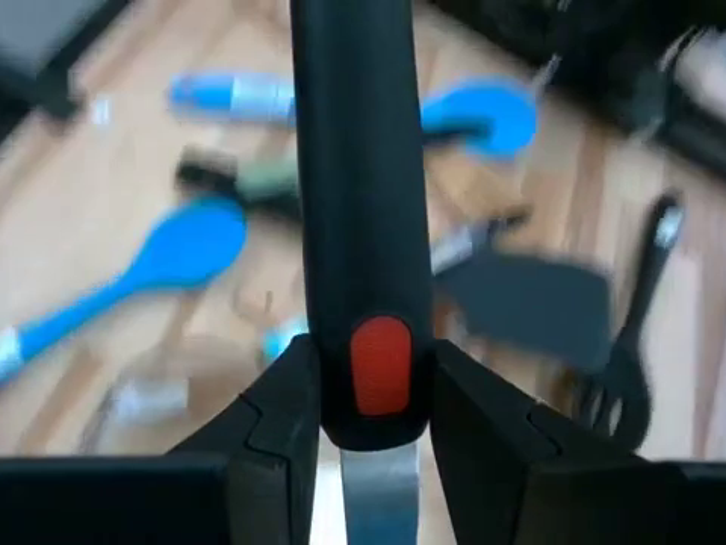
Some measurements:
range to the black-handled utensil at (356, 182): 9.5 cm
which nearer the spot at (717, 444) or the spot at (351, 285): The spot at (351, 285)
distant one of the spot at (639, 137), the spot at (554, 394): The spot at (639, 137)
